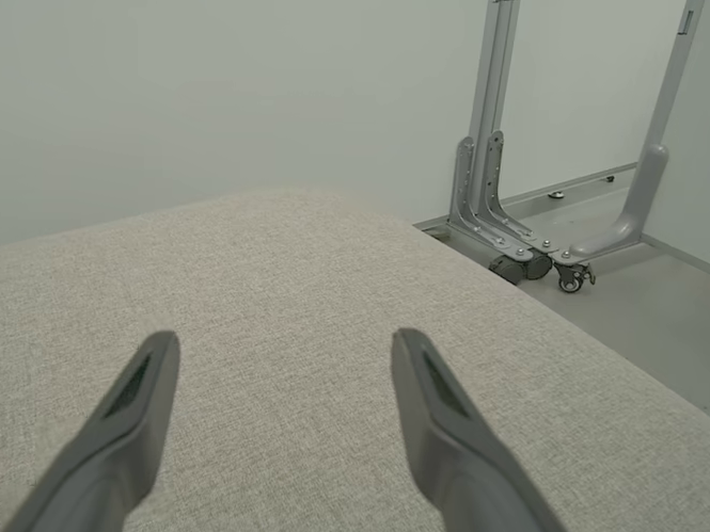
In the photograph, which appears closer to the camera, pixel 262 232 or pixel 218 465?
pixel 218 465

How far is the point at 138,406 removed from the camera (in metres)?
0.080

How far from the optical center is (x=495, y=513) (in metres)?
0.071

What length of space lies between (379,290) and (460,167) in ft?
2.586

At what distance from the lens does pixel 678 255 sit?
1.005 meters

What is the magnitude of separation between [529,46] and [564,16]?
8.8 cm

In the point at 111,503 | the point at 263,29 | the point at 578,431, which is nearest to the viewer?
the point at 111,503

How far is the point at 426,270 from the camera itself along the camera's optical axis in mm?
386

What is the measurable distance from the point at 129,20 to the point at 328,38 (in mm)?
299

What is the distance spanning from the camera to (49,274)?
35.2cm

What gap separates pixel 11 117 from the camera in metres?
0.614

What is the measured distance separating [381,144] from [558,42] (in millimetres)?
412

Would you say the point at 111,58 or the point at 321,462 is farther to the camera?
the point at 111,58

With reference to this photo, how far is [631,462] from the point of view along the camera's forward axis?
0.794ft

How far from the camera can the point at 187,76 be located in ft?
2.344

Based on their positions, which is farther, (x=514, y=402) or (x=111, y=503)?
(x=514, y=402)

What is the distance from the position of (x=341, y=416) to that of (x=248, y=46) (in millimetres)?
644

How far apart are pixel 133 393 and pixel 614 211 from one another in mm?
1407

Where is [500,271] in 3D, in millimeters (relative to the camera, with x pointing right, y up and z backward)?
(265, -12, -1038)

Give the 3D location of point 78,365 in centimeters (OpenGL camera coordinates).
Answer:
(-14.9, -5.5, -26.7)

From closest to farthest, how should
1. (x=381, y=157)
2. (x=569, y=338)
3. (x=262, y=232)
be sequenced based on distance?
(x=569, y=338) < (x=262, y=232) < (x=381, y=157)

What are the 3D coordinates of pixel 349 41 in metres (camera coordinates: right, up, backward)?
(-0.010, 0.350, -0.825)

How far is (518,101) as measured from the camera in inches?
42.47
